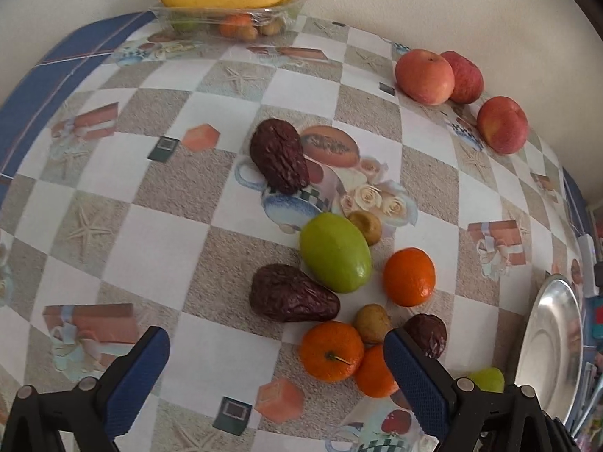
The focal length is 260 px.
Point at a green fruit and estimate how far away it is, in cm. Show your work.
Position in the image: (334, 251)
Endpoints: (312, 219), (360, 286)
Size in the image = √((360 − 312)² + (286 − 219)²) = 82 px
Actual size ≈ 4.8 cm
Distance from the camera = focal length × actual size ÷ size in the image = 260 × 4.8 ÷ 82 = 15.2 cm
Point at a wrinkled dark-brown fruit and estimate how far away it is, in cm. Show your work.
Position in the image: (283, 293)
Endpoints: (291, 321), (300, 269)
Size in the image = √((300 − 291)² + (321 − 269)²) = 53 px
Actual size ≈ 2.9 cm
Distance from the camera = focal length × actual size ÷ size in the image = 260 × 2.9 ÷ 53 = 14.2 cm
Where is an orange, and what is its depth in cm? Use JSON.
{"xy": [410, 270], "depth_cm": 14.4}
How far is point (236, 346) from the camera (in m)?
0.153
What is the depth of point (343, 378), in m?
0.130
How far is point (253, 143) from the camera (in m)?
0.167
